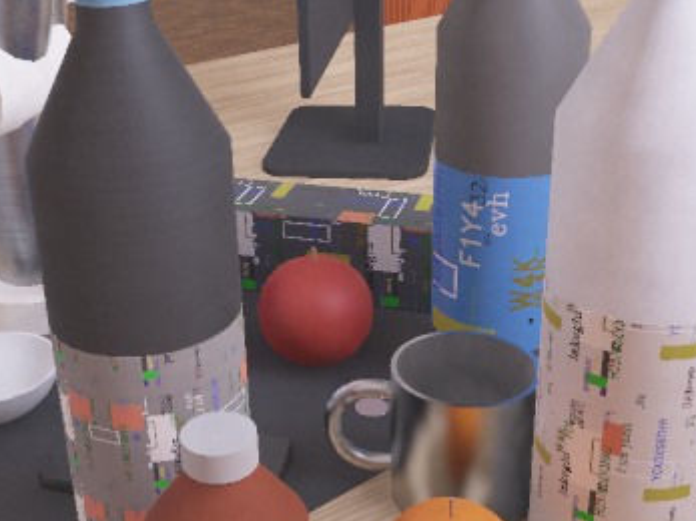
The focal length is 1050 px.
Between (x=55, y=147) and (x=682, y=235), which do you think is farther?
(x=682, y=235)

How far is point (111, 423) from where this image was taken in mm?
448

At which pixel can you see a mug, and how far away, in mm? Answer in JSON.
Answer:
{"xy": [452, 433], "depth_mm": 538}

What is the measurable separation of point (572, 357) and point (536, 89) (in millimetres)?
175

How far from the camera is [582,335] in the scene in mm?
473

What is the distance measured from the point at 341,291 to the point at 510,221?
0.127m

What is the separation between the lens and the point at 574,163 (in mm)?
449

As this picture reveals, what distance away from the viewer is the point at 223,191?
17.01 inches

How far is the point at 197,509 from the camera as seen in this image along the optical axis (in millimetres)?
399

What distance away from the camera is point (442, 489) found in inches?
21.83

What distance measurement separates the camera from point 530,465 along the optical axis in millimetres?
566

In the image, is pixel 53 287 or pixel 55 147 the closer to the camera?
pixel 55 147

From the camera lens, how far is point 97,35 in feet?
1.319

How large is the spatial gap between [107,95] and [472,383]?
0.300m

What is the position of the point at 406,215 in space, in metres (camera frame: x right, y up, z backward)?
(0.043, 0.034, -0.783)

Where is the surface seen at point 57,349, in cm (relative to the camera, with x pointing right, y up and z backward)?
(-12.7, -3.9, -45.1)

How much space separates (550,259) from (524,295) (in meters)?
0.161

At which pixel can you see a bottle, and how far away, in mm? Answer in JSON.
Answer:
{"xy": [646, 285], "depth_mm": 448}
